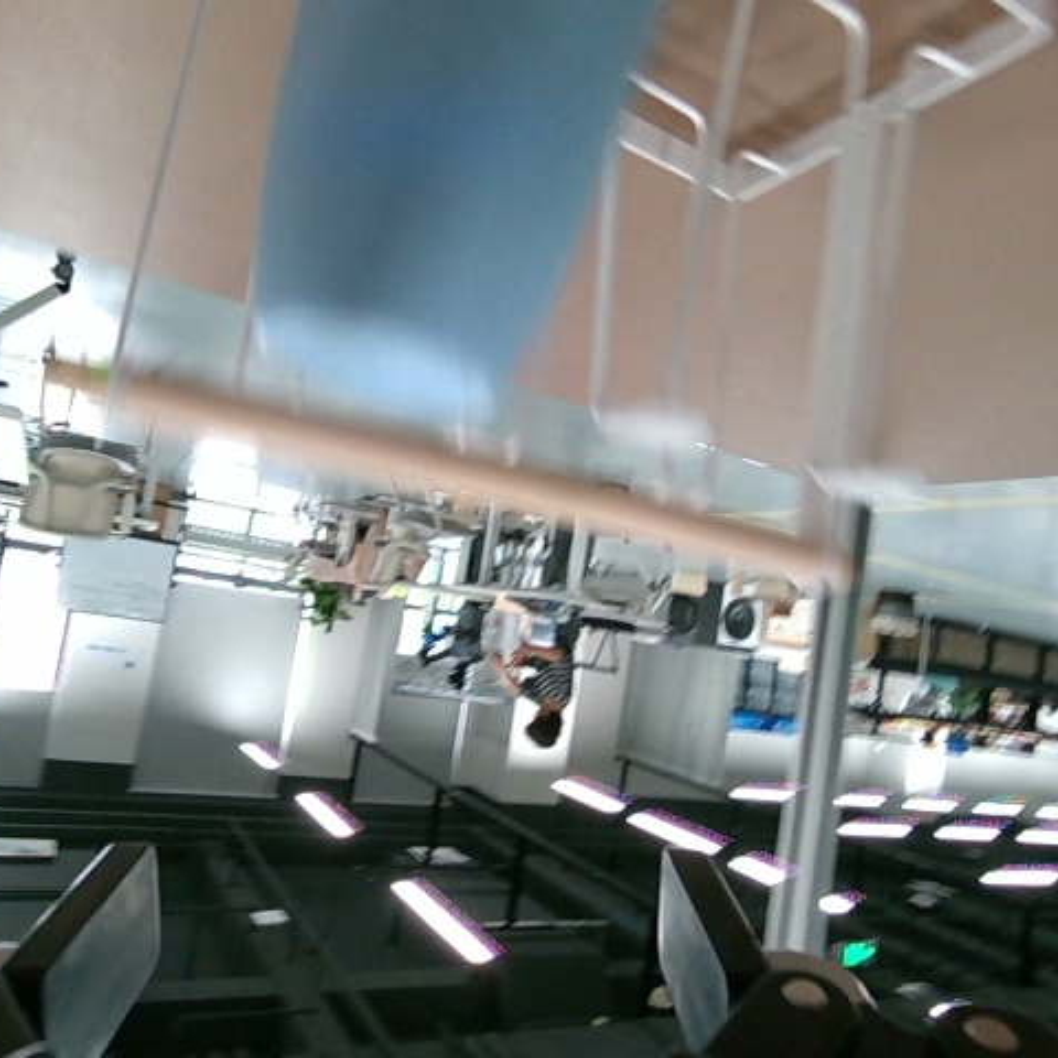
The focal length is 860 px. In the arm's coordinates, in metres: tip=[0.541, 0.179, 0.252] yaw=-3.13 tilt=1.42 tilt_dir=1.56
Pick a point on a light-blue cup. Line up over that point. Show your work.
Light-blue cup: pixel (441, 199)
Spot straight below the gripper: above the image
Offset right in the image ≈ -0.015 m
Offset up in the image ≈ -0.006 m
Image right, in the arm's axes = (cos(yaw), sin(yaw)) = (cos(-3.13), sin(-3.13)) = (-1.000, -0.012)
Image up, in the arm's axes = (-sin(yaw), cos(yaw)) = (0.012, -1.000)
Move = offset right × image right + offset up × image up = -0.015 × (-1.000, -0.012) + (-0.006) × (0.012, -1.000) = (0.015, 0.006) m
New position = tip + move = (0.541, 0.179) + (0.015, 0.006) = (0.556, 0.185) m
Distance to move = √(0.015² + 0.006²) = 0.016 m
Lined up before the move (within 0.02 m)? 0.016 < 0.02, so yes
